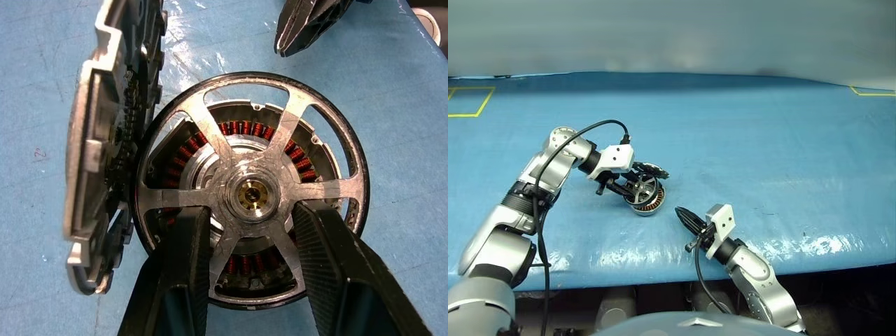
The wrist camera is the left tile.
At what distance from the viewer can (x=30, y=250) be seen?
15.0cm

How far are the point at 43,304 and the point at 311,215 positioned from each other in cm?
14.8

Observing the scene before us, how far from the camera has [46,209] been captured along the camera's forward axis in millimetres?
156

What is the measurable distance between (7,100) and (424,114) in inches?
10.49

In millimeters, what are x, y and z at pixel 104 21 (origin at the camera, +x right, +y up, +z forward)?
(-26, 32, 58)

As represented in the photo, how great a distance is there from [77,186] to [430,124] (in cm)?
19.6

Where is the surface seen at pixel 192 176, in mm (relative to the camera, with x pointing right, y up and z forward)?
(-12, -2, 107)

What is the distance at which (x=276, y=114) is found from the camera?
4.24 inches

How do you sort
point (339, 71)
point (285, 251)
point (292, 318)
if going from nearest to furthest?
point (285, 251), point (292, 318), point (339, 71)

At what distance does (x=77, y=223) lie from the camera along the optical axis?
62mm

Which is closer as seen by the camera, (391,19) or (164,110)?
(164,110)

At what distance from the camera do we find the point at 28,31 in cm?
19.2

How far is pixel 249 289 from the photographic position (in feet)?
0.313

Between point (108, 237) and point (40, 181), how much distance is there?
0.117 m

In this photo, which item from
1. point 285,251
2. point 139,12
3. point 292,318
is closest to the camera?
point 139,12

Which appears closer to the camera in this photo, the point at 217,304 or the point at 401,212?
the point at 217,304

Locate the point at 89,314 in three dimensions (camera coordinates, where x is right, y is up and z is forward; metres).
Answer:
(-0.070, -0.075, 0.141)

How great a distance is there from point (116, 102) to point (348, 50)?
0.175m

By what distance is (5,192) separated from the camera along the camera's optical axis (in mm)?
159

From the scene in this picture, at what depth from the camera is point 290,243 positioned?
0.090 meters

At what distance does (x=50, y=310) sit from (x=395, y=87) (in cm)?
24.1

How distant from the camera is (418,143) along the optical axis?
0.539 ft

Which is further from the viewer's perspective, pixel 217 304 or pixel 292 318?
pixel 292 318
